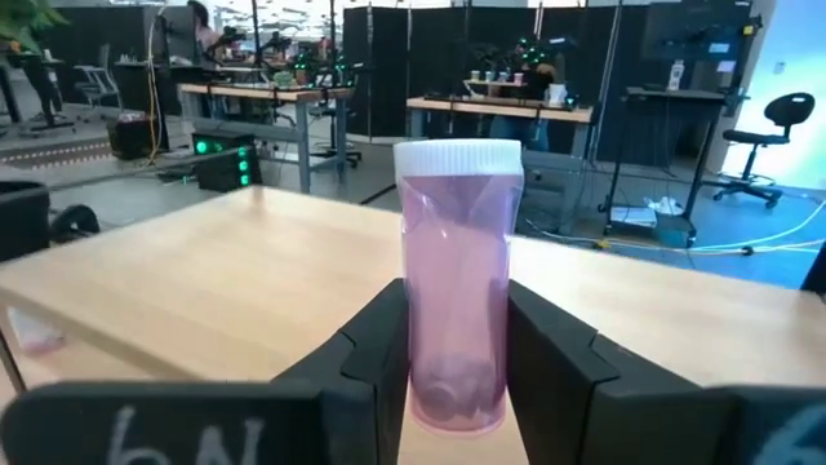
**If the pink bottle @ <460, 178> and the white cap @ <443, 156> were each laid flat in a case, which would need the shorter case, the pink bottle @ <460, 178> or the white cap @ <443, 156>? Format: JSON**
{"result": "the white cap"}

**If a lidar swept both from the same distance, which of the white cap @ <443, 156> or the pink bottle @ <460, 178> would it hit with more beams? Format: JSON**
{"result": "the pink bottle"}

